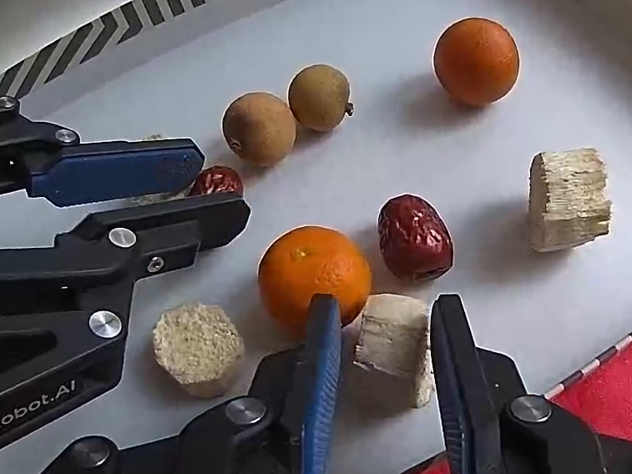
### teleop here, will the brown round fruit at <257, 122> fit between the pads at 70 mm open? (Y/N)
Y

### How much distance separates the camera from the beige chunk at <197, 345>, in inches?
approximately 5 in

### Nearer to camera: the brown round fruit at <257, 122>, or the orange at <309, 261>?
the orange

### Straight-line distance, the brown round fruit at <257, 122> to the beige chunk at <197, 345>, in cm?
approximately 8 cm

